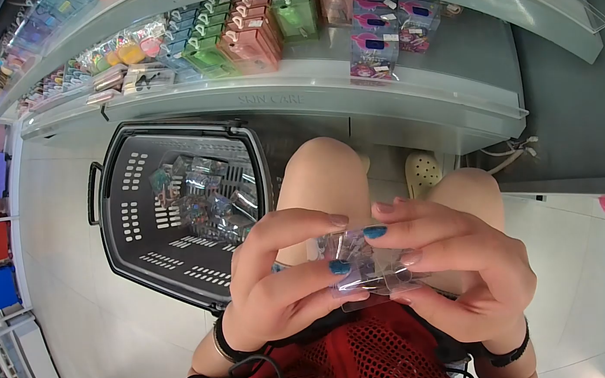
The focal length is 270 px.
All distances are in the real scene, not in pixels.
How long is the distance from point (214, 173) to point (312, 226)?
2.618 feet

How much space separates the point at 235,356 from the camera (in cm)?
23.2

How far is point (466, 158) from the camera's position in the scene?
29.52 inches

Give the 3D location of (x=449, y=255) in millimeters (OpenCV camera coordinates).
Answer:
(67, 30, 107)

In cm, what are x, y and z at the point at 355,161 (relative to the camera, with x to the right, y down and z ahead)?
(7.1, -3.8, 35.9)

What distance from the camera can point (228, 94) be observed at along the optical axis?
0.494 metres

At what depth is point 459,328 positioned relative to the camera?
127mm

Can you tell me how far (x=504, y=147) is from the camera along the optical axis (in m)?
0.510

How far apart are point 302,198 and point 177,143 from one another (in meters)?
0.585

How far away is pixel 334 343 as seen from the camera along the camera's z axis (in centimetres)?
27.4

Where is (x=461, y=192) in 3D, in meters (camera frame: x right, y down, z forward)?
(0.201, 0.002, 0.296)

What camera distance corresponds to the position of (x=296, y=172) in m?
0.354

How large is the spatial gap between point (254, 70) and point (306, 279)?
1.455 feet

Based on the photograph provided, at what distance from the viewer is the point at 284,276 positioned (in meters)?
0.126

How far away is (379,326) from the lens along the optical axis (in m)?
0.275
